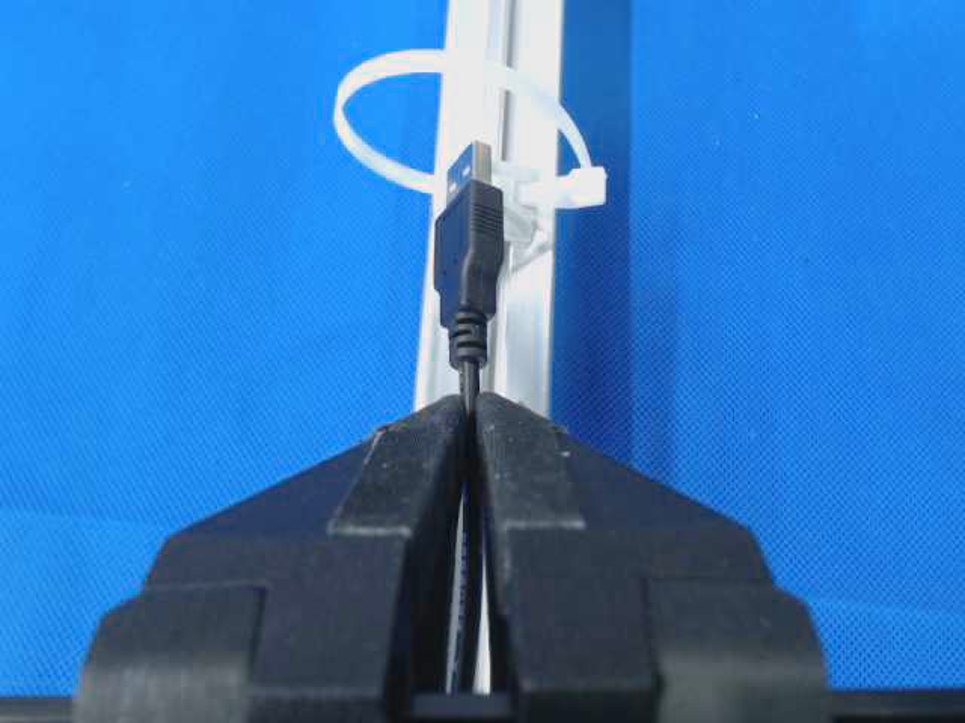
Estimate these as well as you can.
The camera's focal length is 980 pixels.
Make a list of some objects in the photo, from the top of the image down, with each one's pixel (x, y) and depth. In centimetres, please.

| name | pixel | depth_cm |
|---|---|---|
| white plastic rail | [525, 36] | 24.8 |
| white cable tie | [584, 186] | 21.6 |

